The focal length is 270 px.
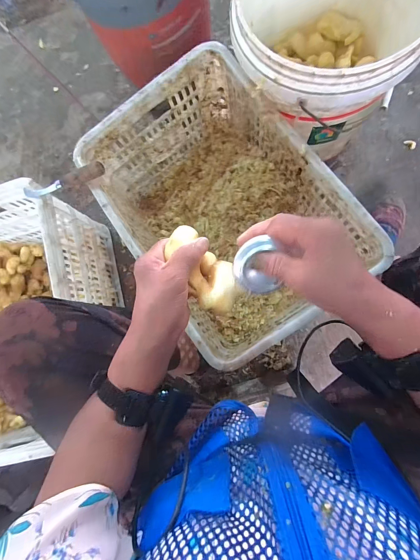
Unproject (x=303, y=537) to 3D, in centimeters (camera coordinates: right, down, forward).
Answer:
(6.7, 18.4, 19.2)

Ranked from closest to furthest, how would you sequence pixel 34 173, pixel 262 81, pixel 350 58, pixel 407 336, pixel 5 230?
pixel 407 336 < pixel 262 81 < pixel 350 58 < pixel 5 230 < pixel 34 173

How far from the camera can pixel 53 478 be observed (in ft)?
0.932

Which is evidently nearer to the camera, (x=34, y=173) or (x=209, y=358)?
(x=209, y=358)

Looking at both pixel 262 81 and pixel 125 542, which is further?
pixel 262 81

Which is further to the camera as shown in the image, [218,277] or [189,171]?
[189,171]

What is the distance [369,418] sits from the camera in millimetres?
350

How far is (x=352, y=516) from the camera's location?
0.205m

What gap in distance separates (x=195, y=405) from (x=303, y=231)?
307 mm

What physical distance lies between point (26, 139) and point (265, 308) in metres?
0.918

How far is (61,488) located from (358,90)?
631 mm

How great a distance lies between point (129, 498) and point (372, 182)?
85.4 centimetres

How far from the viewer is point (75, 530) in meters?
0.250

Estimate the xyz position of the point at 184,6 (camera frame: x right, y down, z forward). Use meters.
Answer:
(-0.052, -0.564, 0.558)

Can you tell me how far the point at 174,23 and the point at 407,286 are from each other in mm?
694

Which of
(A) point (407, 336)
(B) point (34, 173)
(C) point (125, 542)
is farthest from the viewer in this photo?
(B) point (34, 173)

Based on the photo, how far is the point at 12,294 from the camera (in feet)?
2.441

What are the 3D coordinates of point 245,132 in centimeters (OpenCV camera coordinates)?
(8.1, -33.8, 61.7)

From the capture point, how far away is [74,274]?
600 mm

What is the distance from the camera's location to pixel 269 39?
557 mm

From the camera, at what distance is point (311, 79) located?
38.9 cm

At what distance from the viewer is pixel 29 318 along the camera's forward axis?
30.9cm

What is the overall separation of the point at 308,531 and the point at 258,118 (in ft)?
1.923
